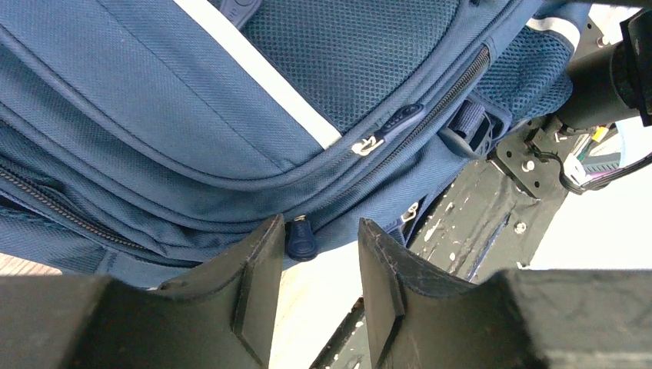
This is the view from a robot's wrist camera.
closer one? the surface at (543, 245) / the surface at (281, 164)
The surface at (281, 164)
Could you work out the distance between the surface at (64, 200) and the surface at (370, 40)? [centimeters]
14.2 cm
Using depth, how far is the surface at (484, 61) from the surface at (413, 18)? [centimeters]
6.3 cm
Work out how far the surface at (484, 61) is from the camera's viewpoint. [centimeters]
18.4 cm
